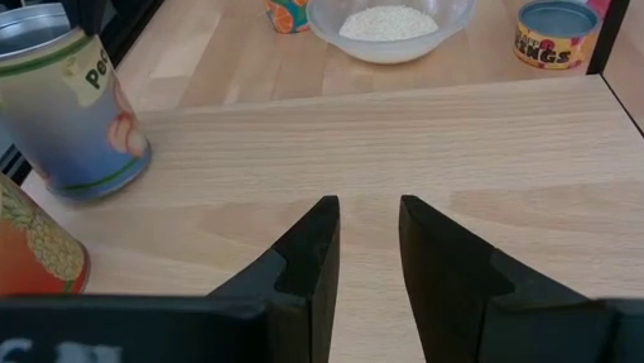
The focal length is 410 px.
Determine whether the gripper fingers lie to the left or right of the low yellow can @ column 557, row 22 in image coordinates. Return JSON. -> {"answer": "left"}
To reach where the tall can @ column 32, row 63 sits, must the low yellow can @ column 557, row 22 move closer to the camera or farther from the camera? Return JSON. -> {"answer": "closer"}
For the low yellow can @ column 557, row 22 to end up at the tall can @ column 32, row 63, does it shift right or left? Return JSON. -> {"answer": "left"}
